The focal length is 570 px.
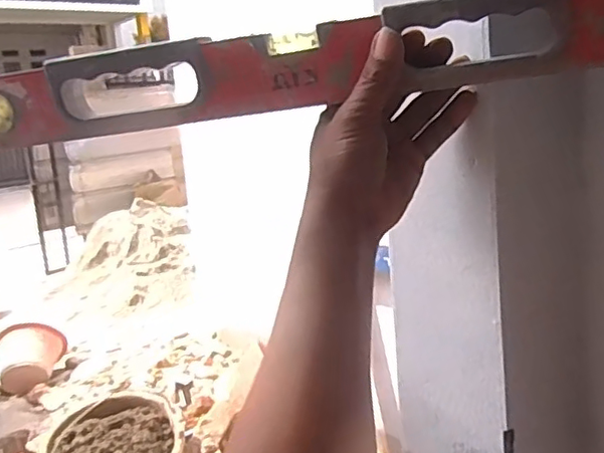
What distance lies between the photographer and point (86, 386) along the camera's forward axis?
7.164 ft

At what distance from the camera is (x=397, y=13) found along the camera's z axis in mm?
341

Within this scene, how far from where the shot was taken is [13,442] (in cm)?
176.2

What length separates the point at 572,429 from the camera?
0.485 meters

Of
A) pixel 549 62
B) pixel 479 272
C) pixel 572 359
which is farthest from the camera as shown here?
pixel 572 359

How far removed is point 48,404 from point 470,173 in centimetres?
206.4

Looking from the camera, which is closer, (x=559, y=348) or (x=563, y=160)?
(x=563, y=160)

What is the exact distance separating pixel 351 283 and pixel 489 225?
0.388 feet

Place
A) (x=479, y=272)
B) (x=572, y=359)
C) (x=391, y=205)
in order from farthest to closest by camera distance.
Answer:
(x=572, y=359), (x=479, y=272), (x=391, y=205)

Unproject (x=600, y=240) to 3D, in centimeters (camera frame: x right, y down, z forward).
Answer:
(23.5, 1.2, 42.9)

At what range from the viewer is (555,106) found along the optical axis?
42.6 cm

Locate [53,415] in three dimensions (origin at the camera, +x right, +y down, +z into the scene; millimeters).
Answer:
(-769, 583, 2031)

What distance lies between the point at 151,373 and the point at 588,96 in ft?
6.741

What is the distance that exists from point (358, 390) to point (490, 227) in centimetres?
14.7

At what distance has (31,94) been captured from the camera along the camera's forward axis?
16.74 inches

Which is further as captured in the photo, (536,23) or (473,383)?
(473,383)

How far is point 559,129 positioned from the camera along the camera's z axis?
1.410 feet

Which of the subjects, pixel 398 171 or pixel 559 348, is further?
pixel 559 348

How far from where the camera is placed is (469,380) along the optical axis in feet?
1.468

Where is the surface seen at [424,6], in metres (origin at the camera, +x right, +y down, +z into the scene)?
(0.075, -0.136, 0.333)

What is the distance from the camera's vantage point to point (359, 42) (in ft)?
1.155

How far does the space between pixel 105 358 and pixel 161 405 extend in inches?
45.52

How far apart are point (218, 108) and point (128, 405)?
1.145m
